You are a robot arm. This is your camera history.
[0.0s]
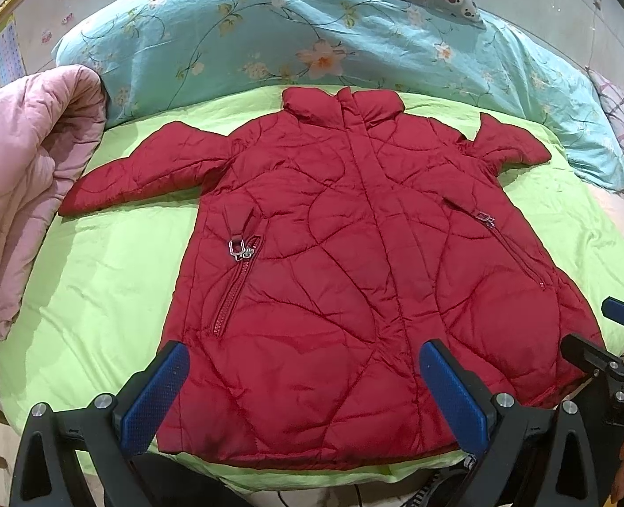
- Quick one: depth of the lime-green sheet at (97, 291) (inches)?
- 11.8 inches
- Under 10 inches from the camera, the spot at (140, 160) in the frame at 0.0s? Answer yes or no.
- No
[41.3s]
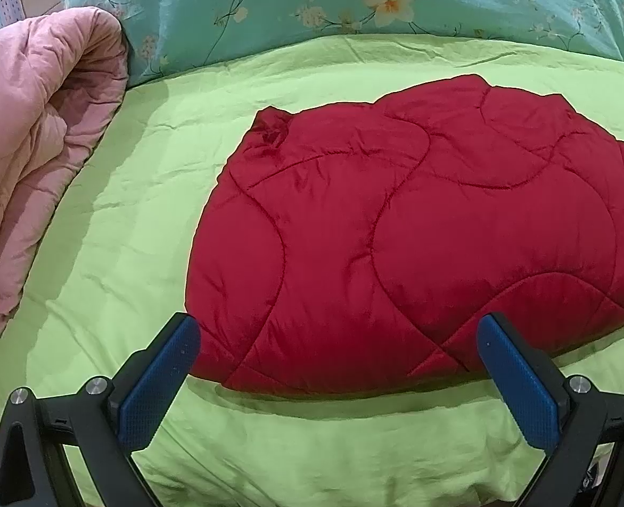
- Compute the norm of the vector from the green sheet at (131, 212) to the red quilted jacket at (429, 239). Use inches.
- 15.1 inches
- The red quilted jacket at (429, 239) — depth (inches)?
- 8.0 inches
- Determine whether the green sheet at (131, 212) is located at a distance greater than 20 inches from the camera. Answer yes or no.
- No
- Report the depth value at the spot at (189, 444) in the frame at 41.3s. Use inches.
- 8.7 inches
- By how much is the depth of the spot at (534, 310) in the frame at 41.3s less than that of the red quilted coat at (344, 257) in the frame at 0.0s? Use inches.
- 4.9 inches
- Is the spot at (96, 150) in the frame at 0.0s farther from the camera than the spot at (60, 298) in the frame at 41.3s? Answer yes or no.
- Yes
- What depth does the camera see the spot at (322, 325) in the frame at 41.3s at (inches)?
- 7.8 inches
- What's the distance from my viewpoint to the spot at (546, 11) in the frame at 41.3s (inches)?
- 16.8 inches
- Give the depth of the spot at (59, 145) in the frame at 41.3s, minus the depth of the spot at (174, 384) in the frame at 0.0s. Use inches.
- 13.3 inches
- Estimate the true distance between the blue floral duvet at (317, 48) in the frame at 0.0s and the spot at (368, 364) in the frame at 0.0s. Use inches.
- 23.8 inches
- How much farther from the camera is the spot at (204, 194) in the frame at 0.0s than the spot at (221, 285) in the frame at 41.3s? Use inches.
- 6.2 inches
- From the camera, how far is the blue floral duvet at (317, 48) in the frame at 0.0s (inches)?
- 18.8 inches
